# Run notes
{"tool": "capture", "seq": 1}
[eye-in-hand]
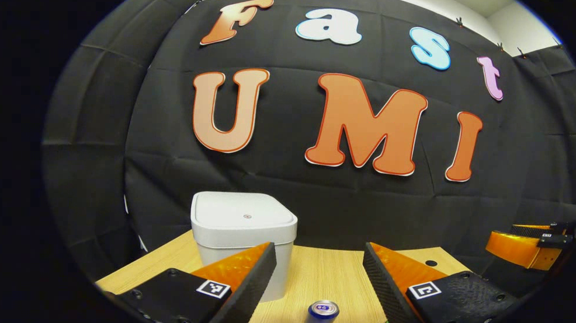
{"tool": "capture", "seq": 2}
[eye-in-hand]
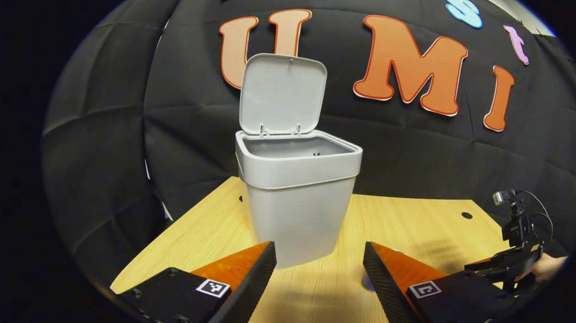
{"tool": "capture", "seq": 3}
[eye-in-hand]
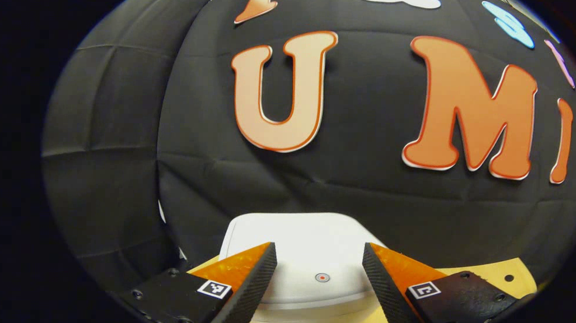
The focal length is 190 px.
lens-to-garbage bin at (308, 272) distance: 17cm
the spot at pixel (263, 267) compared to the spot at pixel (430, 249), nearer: the spot at pixel (263, 267)
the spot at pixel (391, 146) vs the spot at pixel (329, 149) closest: the spot at pixel (391, 146)
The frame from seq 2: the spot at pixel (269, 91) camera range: 40cm
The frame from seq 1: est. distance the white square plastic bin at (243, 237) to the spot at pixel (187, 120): 58cm
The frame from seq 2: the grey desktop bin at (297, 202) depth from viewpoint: 29cm
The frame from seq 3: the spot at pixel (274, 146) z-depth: 45cm
